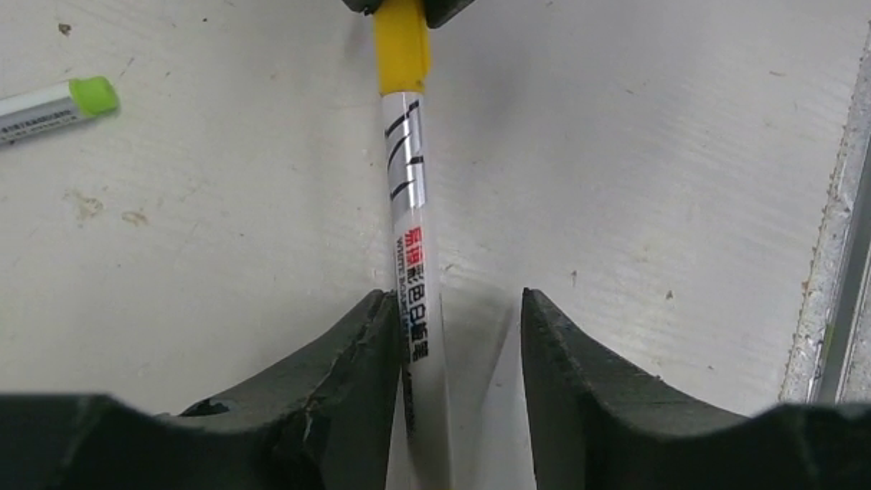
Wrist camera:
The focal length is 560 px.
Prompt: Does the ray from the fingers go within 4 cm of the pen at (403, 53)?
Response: no

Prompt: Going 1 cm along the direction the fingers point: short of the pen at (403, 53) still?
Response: yes

